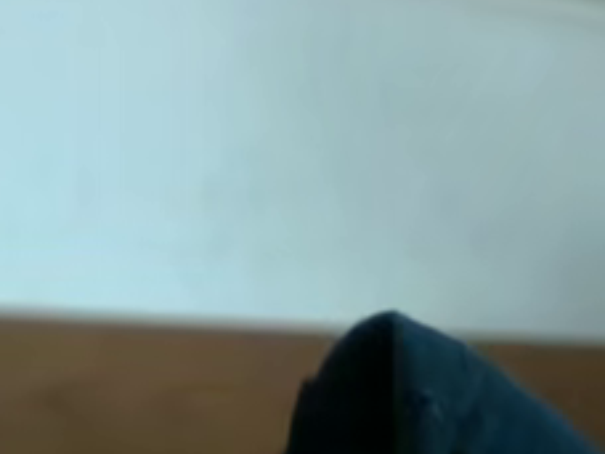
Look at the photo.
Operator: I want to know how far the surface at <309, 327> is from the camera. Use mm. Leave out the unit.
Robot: 843
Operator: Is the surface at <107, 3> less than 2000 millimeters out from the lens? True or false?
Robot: true
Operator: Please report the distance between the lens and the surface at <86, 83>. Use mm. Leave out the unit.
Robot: 675
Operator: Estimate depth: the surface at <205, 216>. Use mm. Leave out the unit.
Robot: 756
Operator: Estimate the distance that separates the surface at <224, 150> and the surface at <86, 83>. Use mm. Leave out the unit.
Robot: 118
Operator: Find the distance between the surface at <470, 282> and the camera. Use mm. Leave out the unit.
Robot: 832
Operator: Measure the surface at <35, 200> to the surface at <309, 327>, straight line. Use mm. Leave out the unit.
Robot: 276
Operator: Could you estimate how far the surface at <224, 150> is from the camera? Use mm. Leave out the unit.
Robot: 719
